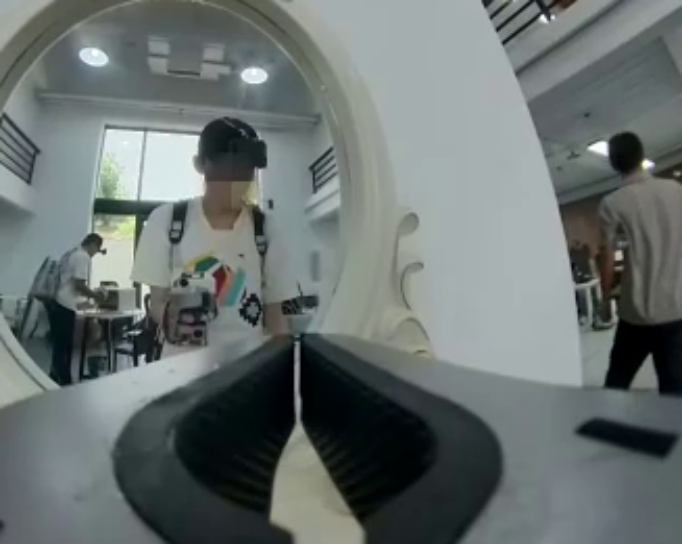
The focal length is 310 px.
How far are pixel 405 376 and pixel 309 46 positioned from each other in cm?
42.5

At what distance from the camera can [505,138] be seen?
662 millimetres

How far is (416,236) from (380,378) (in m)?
0.341

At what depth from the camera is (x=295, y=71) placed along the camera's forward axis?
37.6 centimetres

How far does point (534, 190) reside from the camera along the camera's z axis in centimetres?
70.3

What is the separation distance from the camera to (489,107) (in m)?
0.644

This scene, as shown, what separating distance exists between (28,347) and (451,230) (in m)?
0.582

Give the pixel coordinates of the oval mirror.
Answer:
(174, 161)

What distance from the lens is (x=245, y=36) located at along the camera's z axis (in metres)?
0.347

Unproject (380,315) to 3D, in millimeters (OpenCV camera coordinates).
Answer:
(45, 50, 375)

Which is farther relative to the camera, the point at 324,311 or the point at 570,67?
the point at 570,67

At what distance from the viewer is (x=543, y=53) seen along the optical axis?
184.2 centimetres

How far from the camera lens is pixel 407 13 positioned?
537 millimetres

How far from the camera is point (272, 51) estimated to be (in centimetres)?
36.4

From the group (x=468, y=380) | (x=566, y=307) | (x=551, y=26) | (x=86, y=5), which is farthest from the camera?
(x=551, y=26)

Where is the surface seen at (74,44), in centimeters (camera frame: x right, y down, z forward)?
(-33.9, -26.9, 24.0)

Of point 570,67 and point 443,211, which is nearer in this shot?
point 443,211

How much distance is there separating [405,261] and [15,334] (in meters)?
0.438
